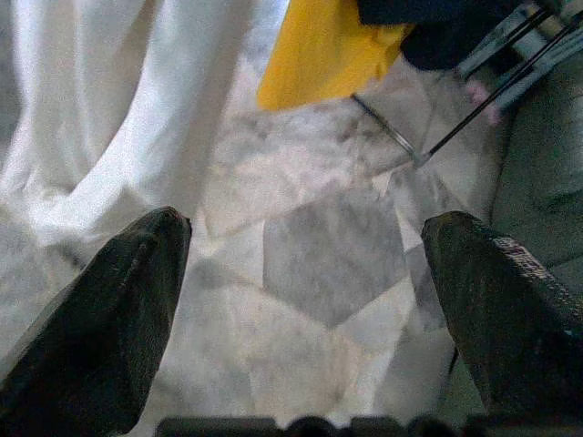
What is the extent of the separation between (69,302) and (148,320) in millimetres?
14

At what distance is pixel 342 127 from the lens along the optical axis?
1089mm

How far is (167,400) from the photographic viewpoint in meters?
0.602

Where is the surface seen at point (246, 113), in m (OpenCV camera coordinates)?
(-0.120, -0.260, 0.942)

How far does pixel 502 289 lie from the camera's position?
6.8 cm

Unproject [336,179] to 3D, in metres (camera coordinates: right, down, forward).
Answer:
(0.116, -0.092, 0.983)

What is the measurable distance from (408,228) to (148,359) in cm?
101.7

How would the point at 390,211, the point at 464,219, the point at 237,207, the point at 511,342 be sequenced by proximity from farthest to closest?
the point at 390,211
the point at 237,207
the point at 464,219
the point at 511,342

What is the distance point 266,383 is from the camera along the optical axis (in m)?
0.686

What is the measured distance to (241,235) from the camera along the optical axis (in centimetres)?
79.4

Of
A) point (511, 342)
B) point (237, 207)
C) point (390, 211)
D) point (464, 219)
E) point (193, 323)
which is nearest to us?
point (511, 342)

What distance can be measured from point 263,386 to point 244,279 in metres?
0.207

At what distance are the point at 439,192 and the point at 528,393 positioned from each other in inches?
46.72

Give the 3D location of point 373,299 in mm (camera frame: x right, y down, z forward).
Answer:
(190, 204, 871)

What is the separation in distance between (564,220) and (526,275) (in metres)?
1.047

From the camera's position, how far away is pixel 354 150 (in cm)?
106.8

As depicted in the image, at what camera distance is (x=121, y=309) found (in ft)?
0.198

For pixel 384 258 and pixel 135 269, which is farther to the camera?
pixel 384 258

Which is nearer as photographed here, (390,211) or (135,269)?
(135,269)

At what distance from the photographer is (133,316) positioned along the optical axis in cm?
6.4

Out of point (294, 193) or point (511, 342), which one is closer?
point (511, 342)

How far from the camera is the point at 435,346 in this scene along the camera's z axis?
89.5cm
